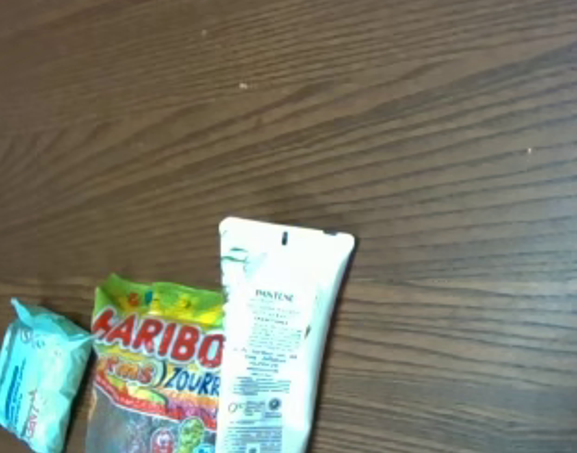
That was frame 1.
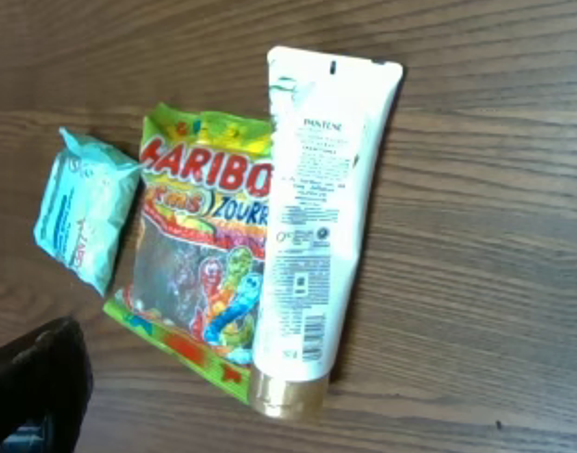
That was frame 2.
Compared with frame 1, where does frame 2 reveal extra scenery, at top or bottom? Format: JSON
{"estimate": "bottom"}
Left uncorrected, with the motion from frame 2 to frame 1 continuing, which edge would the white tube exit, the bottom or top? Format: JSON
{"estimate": "bottom"}
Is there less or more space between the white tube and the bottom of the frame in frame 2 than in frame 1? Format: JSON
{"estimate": "more"}
